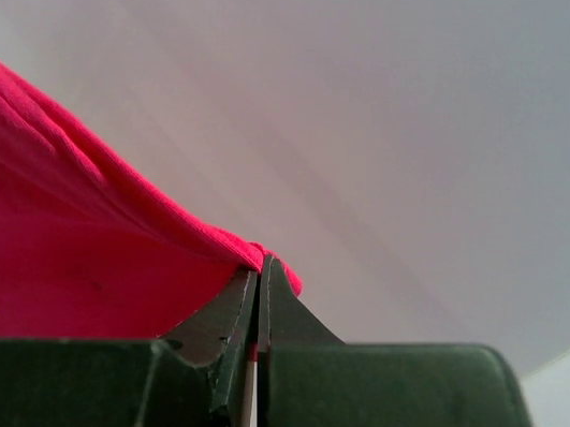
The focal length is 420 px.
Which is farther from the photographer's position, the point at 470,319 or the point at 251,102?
the point at 251,102

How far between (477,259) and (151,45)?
60.2 centimetres

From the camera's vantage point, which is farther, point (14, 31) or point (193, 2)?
point (14, 31)

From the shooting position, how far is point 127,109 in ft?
2.42

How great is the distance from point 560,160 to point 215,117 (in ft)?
1.57

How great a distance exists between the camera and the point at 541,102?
491 millimetres

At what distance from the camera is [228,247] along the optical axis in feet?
0.44

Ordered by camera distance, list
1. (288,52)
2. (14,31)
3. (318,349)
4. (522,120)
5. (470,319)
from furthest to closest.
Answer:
(14,31)
(288,52)
(470,319)
(522,120)
(318,349)

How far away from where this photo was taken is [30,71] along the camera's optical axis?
2.618ft

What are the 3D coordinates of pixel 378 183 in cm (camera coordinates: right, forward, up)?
(12.8, 57.8, 4.0)

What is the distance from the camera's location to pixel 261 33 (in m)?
0.62

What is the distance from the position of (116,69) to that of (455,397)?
81.5cm

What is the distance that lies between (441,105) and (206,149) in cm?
36.0

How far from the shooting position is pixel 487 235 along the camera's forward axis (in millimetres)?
527

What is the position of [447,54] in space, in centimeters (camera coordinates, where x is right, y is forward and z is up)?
(20.2, 52.7, 19.9)

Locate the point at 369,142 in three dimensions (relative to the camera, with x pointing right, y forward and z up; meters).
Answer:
(0.116, 0.577, 0.097)

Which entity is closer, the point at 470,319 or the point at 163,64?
the point at 470,319

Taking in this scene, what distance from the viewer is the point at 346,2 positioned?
22.52 inches

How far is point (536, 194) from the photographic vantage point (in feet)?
1.65

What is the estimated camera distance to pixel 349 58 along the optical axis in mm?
578

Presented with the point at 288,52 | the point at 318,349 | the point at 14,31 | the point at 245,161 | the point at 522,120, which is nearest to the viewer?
the point at 318,349

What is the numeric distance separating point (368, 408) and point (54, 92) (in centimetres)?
91.1

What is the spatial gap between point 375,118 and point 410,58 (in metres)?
0.09
